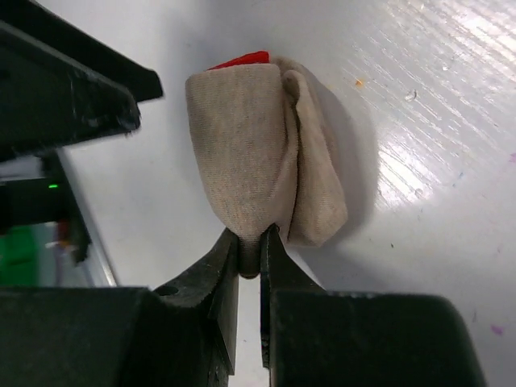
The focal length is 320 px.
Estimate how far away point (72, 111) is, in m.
0.094
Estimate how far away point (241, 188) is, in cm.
12.4
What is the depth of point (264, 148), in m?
0.122
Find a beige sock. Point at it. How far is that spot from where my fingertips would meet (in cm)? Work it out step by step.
Where the fingertips would meet: pixel (253, 231), depth ≈ 14.9 cm
Beige sock: pixel (264, 141), depth ≈ 12.2 cm
Ahead = object depth - fingertip depth = 12.2 - 14.9 = -2.7 cm
Right of the fingertips ≈ 0.5 cm
Down from the fingertips ≈ -3.8 cm
Total distance = √(ahead² + right² + down²) = √((-2.7)² + 0.5² + (-3.8)²) = 4.7 cm
